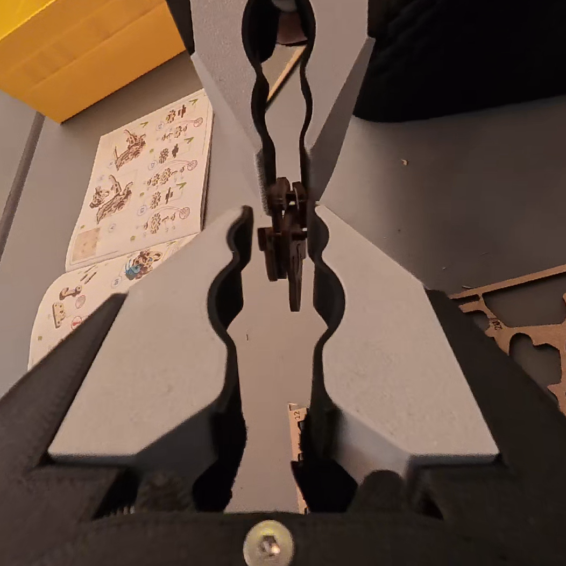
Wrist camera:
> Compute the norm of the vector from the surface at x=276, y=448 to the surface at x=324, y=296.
Approx. 14.2 centimeters
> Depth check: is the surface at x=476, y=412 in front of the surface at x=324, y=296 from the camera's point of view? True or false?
True
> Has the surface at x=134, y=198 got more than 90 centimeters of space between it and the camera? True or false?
False
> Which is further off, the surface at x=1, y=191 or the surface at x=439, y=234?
The surface at x=1, y=191
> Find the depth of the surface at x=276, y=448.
Approx. 22.4 centimeters
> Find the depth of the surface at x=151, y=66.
Approx. 42.6 centimeters
